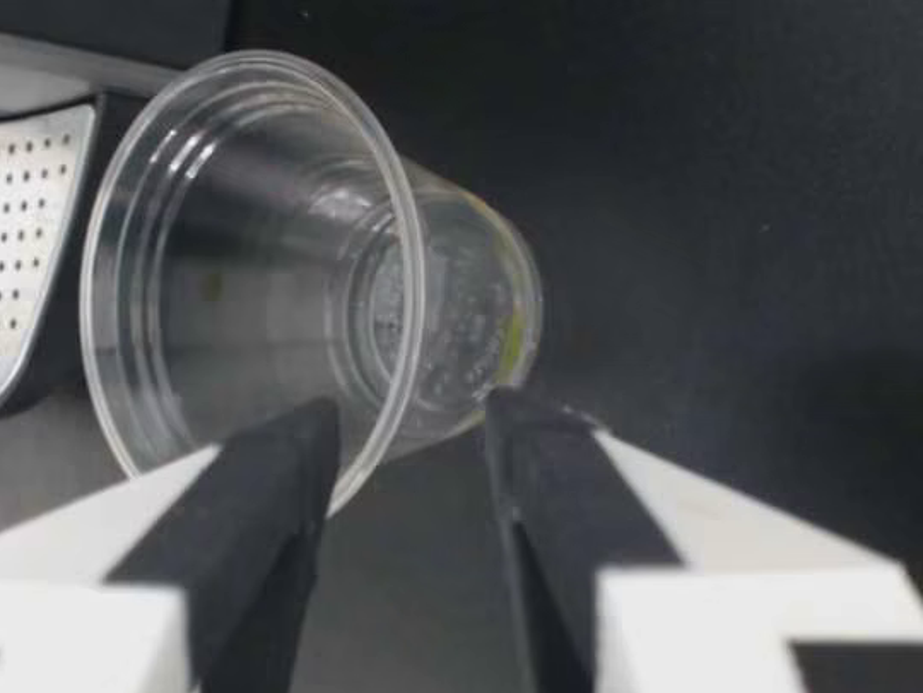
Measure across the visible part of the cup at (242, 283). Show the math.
Real size: about 9.6 cm
Endpoints: (108, 171), (432, 443)
Size in pixels = sqrt((432 - 108)^2 + (443 - 171)^2) = 423 px
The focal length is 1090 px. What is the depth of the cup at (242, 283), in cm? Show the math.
Distance from the camera = focal length * real size / size in pixels = 1090 * 9.6 / 423 = 24.7 cm
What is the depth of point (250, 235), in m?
0.248
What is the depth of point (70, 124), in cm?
30.4
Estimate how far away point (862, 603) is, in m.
0.064
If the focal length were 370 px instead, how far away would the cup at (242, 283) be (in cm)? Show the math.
Distance from the camera = focal length * real size / size in pixels = 370 * 9.6 / 423 = 8.4 cm
